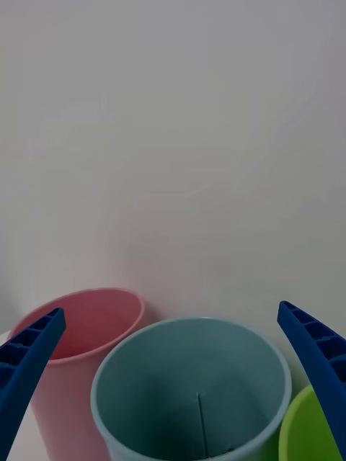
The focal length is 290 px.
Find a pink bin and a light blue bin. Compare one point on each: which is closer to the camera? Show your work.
Pink bin: pixel (80, 338), depth ≈ 43.6 cm
Light blue bin: pixel (190, 382), depth ≈ 32.7 cm
Compare the depths: 32.7 < 43.6
Closer: light blue bin
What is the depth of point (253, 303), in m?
0.300
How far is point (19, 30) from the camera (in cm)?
42.8
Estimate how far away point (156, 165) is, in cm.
33.0
